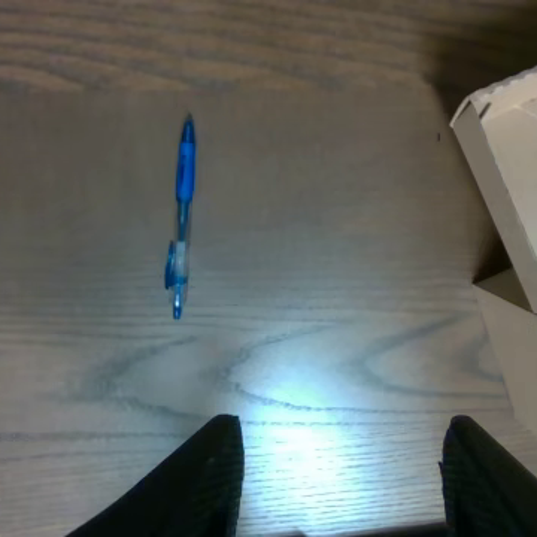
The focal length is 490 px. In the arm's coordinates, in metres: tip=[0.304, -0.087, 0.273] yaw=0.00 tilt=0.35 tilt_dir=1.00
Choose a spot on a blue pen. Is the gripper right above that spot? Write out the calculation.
Blue pen: at (175, 276)
Going straight down, the gripper lands at: (264, 254)
Error right in the image ≈ -0.065 m
Error up in the image ≈ -0.015 m
Image right, in the arm's axes = (cos(yaw), sin(yaw)) = (cos(0.00), sin(0.00)) = (1.000, 0.000)
Image up, in the arm's axes = (-sin(yaw), cos(yaw)) = (0.000, 1.000)
Move = error right · image right + error up · image up = -0.065 · (1.000, 0.000) + (-0.015) · (0.000, 1.000) = (-0.065, -0.015) m
New position = tip + move = (0.304, -0.087) + (-0.065, -0.015) = (0.239, -0.102) m
Length of the move = √((-0.065)² + (-0.015)²) = 0.067 m
Lined up (within 0.02 m)? 0.067 ≥ 0.02, so no
